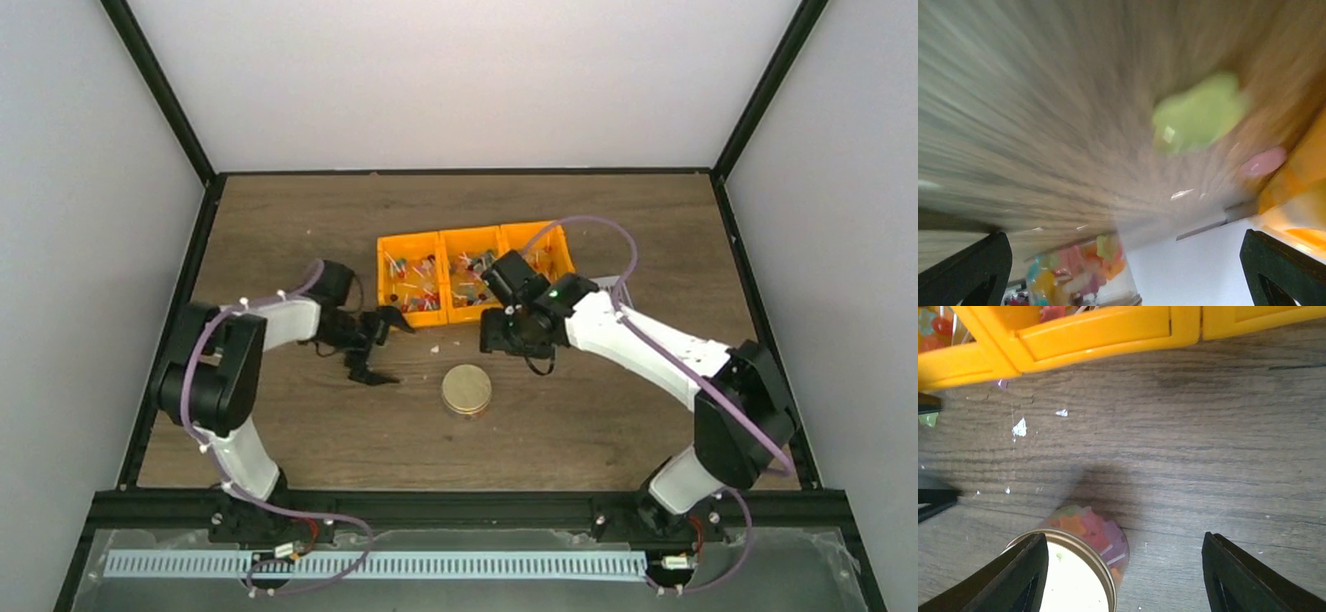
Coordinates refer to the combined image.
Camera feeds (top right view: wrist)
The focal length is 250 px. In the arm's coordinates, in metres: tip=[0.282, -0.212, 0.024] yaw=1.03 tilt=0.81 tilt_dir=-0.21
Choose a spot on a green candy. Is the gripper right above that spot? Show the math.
Green candy: pixel (1198, 118)
Going straight down, the gripper lands at: (1110, 198)
Gap right in the image ≈ 0.025 m
Gap up in the image ≈ 0.050 m
Image right, in the arm's axes = (cos(yaw), sin(yaw)) = (cos(1.03), sin(1.03)) = (0.515, 0.857)
Image up, in the arm's axes = (-sin(yaw), cos(yaw)) = (-0.857, 0.515)
Move = gap right × image right + gap up × image up = 0.025 × (0.515, 0.857) + 0.050 × (-0.857, 0.515) = (-0.030, 0.047) m
Goal = tip + move = (0.282, -0.212) + (-0.030, 0.047) = (0.252, -0.165) m
Distance to move = √((-0.030)² + 0.047²) = 0.056 m
Lined up (within 0.02 m)? 0.056 ≥ 0.02, so no
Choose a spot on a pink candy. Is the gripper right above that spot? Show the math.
Pink candy: pixel (1264, 161)
Going straight down, the gripper lands at: (1110, 198)
Gap right in the image ≈ 0.078 m
Gap up in the image ≈ -0.016 m, ignoring height (the point only appears above the landing spot because of the viewpoint)
Image right, in the arm's axes = (cos(yaw), sin(yaw)) = (cos(1.03), sin(1.03)) = (0.515, 0.857)
Image up, in the arm's axes = (-sin(yaw), cos(yaw)) = (-0.857, 0.515)
Move = gap right × image right + gap up × image up = 0.078 × (0.515, 0.857) + (-0.016) × (-0.857, 0.515) = (0.054, 0.059) m
Goal = tip + move = (0.282, -0.212) + (0.054, 0.059) = (0.336, -0.153) m
Distance to move = √(0.054² + 0.059²) = 0.080 m
Lined up (within 0.02 m)? 0.080 ≥ 0.02, so no
